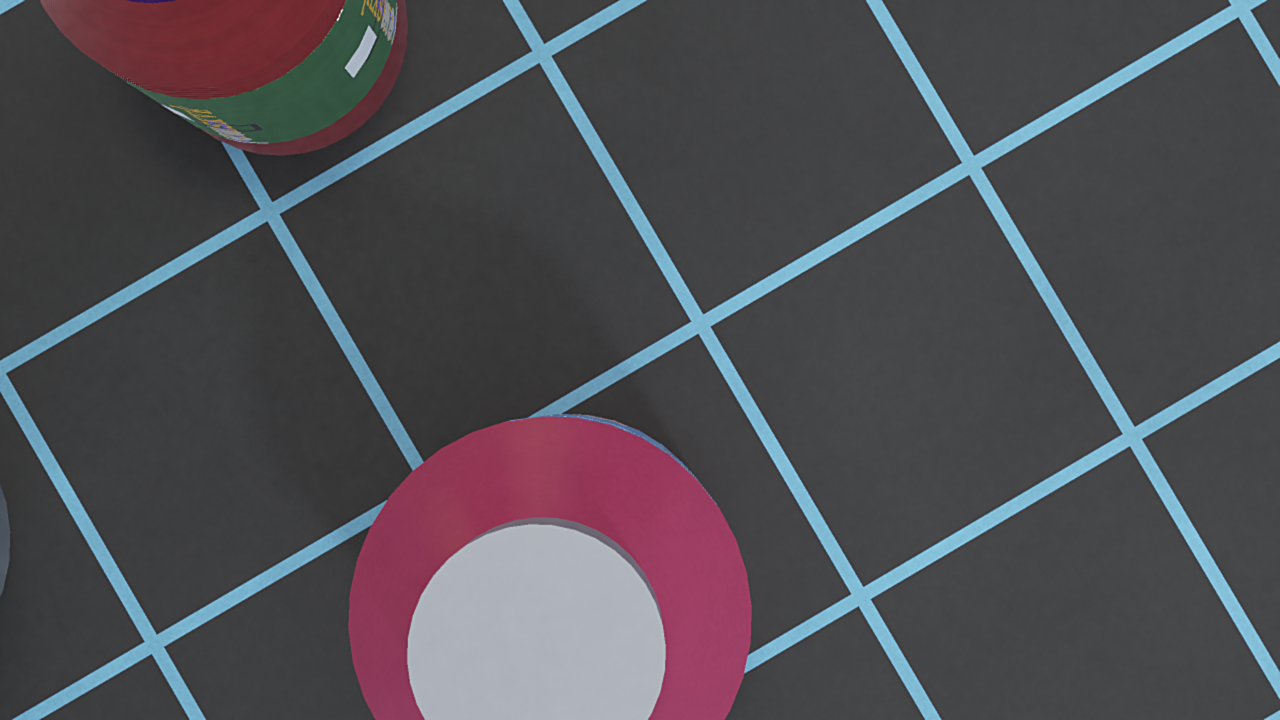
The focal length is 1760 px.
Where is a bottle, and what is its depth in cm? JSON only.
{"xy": [550, 583], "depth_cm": 20.4}
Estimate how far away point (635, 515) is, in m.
0.225
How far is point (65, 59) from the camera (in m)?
0.317
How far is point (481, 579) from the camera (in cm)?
20.4
